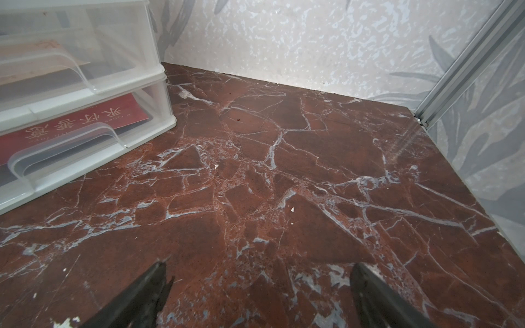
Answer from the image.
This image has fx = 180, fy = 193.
**Question:** If you kept only the pixel columns with index below width / 2, would the red postcard at <84, 122> still be visible? Return JSON.
**Answer:** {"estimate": "yes"}

**Question:** The bottom drawer at <159, 114> should sit in the middle of the final image. Adding canvas is not allowed, only trimming: which side, right or left? Return JSON.
**Answer:** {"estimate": "right"}

**Question:** From the camera's view, to sweep the red postcard at <84, 122> away from the gripper, do you sweep to the left? Return JSON.
**Answer:** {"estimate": "yes"}

